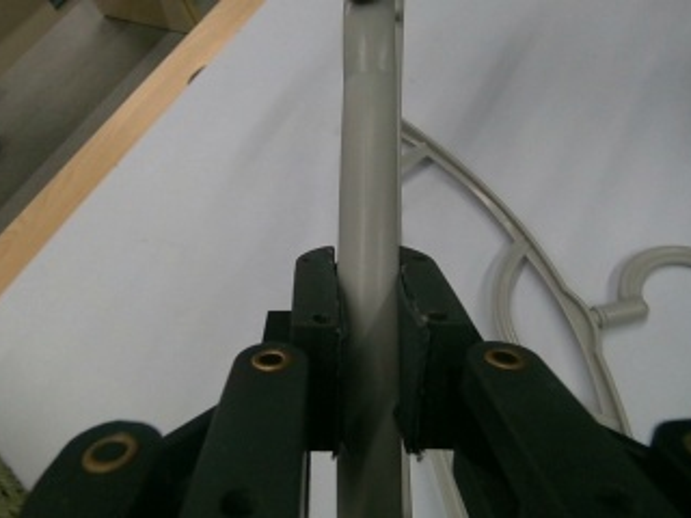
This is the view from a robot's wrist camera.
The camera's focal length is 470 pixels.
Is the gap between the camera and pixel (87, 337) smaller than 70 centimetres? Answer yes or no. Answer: Yes.
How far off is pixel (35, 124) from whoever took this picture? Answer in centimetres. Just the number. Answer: 156.3
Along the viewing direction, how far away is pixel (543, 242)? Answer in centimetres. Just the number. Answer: 30.6
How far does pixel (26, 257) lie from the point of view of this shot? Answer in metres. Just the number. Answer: 0.430
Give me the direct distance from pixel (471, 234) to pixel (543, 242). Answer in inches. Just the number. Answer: 1.7
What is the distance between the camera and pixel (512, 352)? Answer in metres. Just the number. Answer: 0.074
